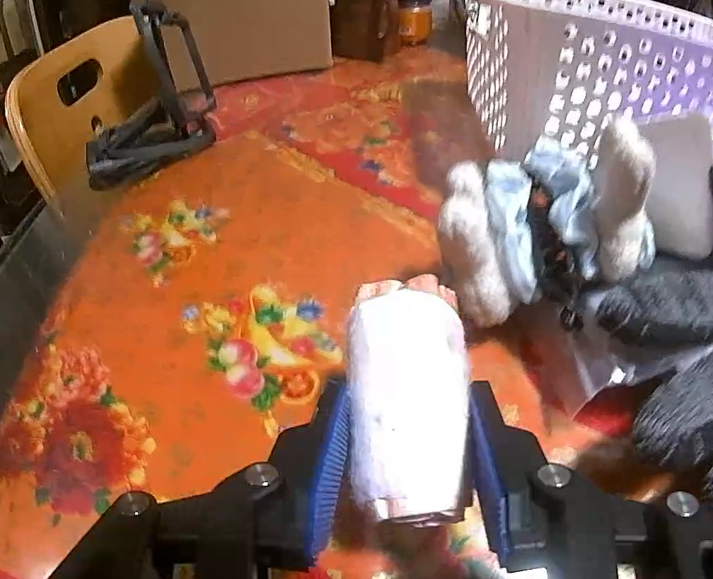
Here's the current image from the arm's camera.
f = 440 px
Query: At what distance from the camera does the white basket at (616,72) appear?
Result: 7 inches.
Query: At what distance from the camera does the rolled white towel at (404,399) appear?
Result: 4 inches.
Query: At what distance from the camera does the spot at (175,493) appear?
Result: 6 inches.
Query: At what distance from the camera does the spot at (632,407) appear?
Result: 6 inches.
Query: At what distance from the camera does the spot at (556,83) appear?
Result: 8 inches.
